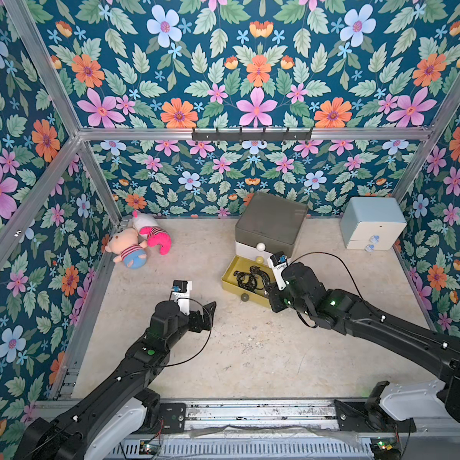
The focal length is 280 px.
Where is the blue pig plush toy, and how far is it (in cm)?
(124, 241), 105.3 cm
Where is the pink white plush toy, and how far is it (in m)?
(148, 227), 1.058 m
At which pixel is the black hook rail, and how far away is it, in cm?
(263, 136), 93.9 cm
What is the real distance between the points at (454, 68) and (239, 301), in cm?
95.4
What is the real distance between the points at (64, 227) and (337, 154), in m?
0.99
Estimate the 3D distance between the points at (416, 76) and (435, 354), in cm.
79.8
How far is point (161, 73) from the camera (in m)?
0.82
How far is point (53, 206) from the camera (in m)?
0.87
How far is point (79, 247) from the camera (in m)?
1.01
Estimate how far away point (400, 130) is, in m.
0.95
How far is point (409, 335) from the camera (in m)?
0.48
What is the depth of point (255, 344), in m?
0.89
